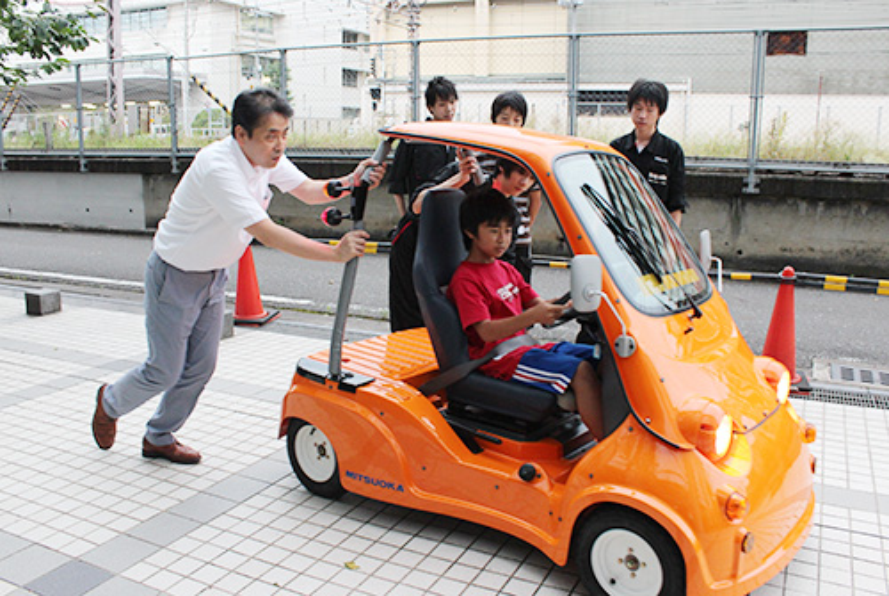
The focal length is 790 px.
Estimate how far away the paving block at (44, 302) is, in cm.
745.3
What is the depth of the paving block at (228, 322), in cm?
663.7
